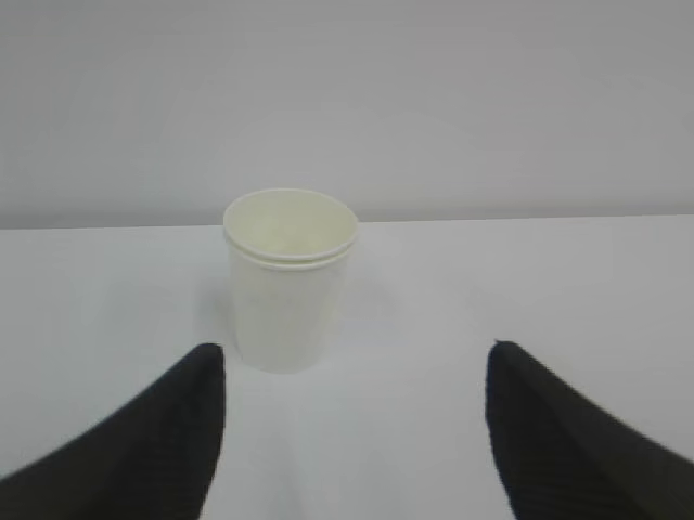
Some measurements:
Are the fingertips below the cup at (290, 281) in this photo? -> Yes
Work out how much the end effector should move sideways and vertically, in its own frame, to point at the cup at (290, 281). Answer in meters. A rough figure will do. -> Left by 0.03 m, then down by 0.04 m
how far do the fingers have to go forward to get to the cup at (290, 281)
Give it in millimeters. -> 131 mm
